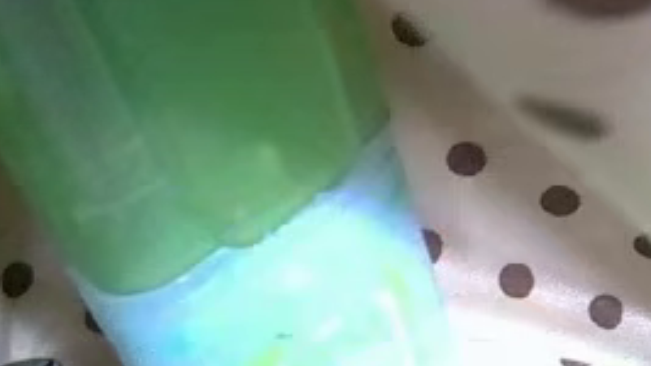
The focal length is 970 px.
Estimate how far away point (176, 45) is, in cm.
6.2
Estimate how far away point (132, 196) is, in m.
0.068
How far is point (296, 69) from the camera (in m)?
0.066
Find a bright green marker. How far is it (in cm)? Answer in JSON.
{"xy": [193, 84], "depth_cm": 6.3}
